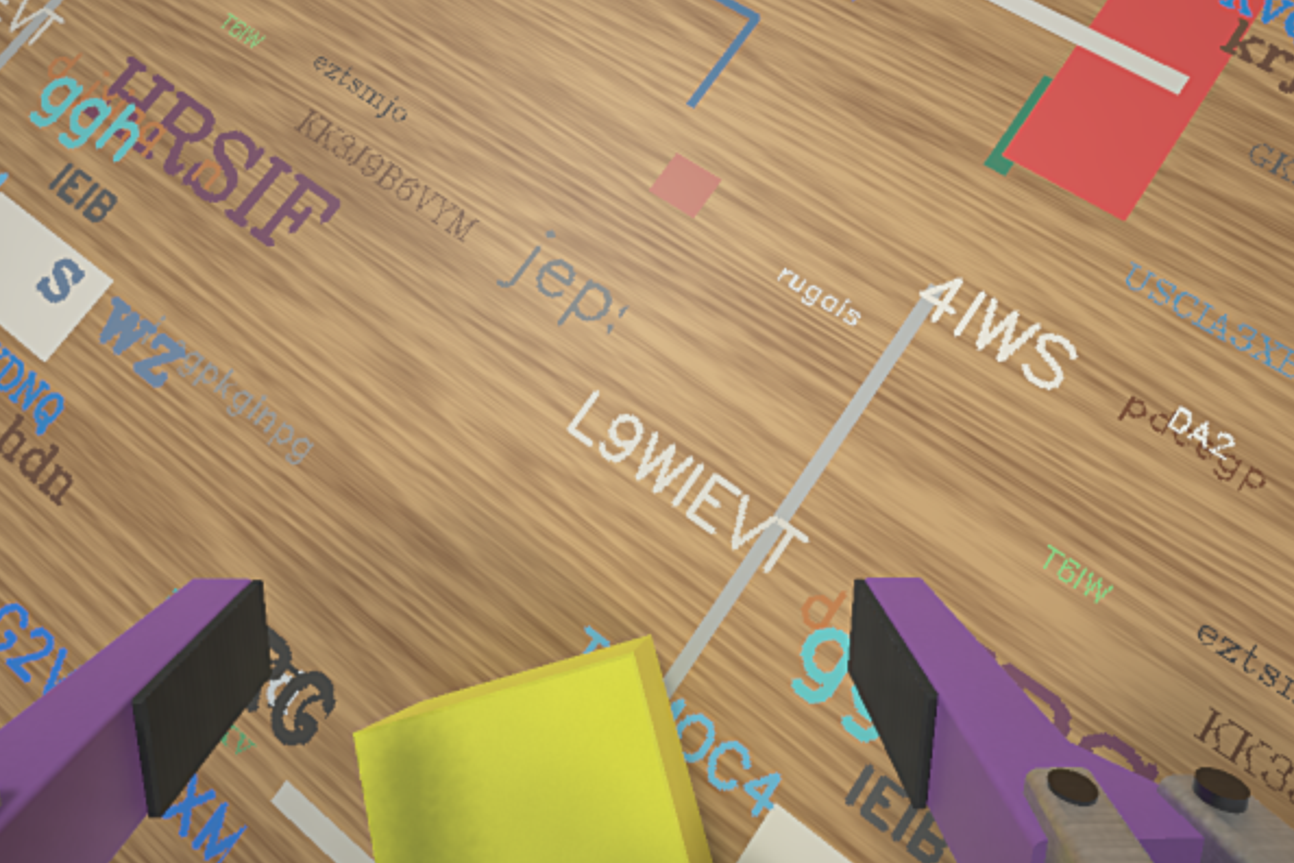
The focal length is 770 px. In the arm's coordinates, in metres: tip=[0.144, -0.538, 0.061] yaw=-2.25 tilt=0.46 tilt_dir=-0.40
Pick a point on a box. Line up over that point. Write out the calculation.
Box: at (539, 789)
Where the gripper would land: (630, 598)
Offset right in the image ~ -0.015 m
Offset up in the image ~ -0.038 m
Image right, in the arm's axes = (cos(yaw), sin(yaw)) = (cos(-2.25), sin(-2.25)) = (-0.628, -0.778)
Image up, in the arm's axes = (-sin(yaw), cos(yaw)) = (0.778, -0.628)
Move = offset right * image right + offset up * image up = -0.015 * (-0.628, -0.778) + (-0.038) * (0.778, -0.628) = (-0.020, 0.036) m
New position = tip + move = (0.144, -0.538) + (-0.020, 0.036) = (0.124, -0.502) m
Distance to move = sqrt((-0.020)**2 + 0.036**2) = 0.041 m
Already lined up (within 0.02 m)? 0.041 >= 0.02, so no
